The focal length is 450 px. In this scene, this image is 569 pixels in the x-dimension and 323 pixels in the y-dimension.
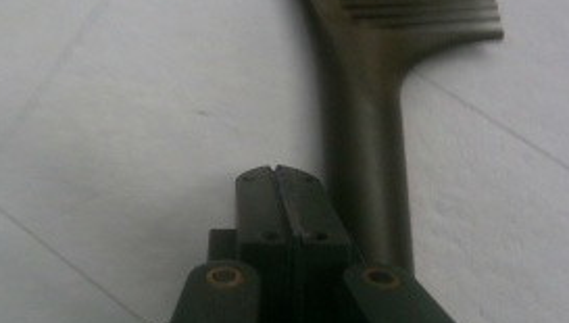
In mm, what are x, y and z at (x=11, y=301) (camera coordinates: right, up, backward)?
(-73, -37, -112)

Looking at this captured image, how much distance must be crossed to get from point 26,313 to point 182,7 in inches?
3.63

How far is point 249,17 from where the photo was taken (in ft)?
0.396

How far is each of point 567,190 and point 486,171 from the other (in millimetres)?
19

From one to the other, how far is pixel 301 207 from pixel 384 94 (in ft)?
0.137

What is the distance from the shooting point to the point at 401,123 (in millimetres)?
115

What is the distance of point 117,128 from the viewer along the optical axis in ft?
0.385

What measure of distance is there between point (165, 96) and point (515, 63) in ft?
0.292

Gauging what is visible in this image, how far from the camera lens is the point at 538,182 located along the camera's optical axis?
118mm

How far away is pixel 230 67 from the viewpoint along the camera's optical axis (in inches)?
4.70

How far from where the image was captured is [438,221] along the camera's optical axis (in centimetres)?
11.6

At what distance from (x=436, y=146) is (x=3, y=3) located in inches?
4.85

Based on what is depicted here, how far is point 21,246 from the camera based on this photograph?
11.3 cm

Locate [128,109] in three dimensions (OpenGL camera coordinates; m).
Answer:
(-0.042, 0.014, -0.118)

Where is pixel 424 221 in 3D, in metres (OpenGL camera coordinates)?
(0.034, -0.015, -0.116)

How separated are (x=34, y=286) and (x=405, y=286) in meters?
0.095

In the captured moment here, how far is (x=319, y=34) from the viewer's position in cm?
11.6

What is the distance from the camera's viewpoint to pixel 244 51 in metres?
0.120
